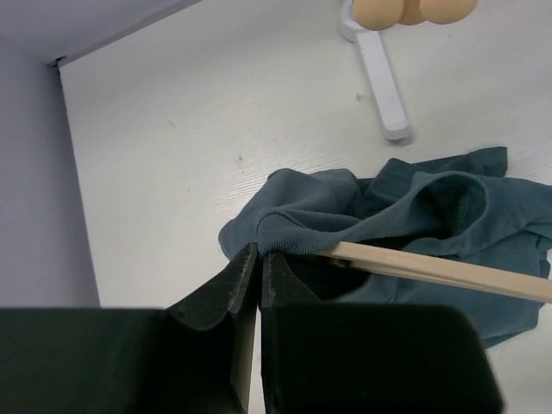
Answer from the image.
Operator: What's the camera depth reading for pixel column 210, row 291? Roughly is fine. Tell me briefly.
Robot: Somewhere near 0.09 metres.
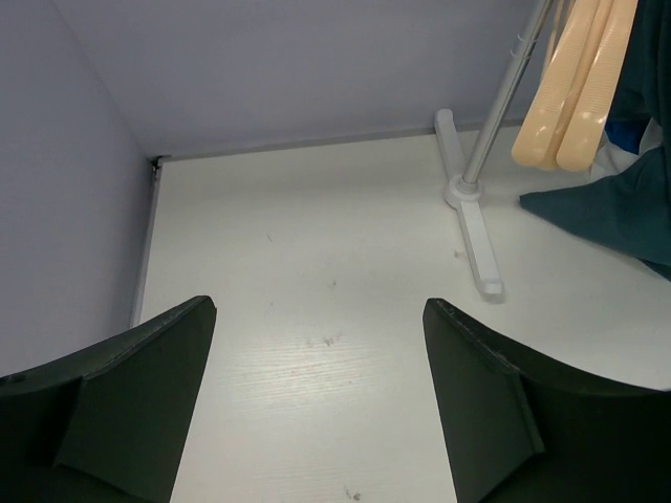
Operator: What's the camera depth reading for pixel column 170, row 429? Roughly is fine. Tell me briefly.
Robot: Somewhere near 0.12 metres.
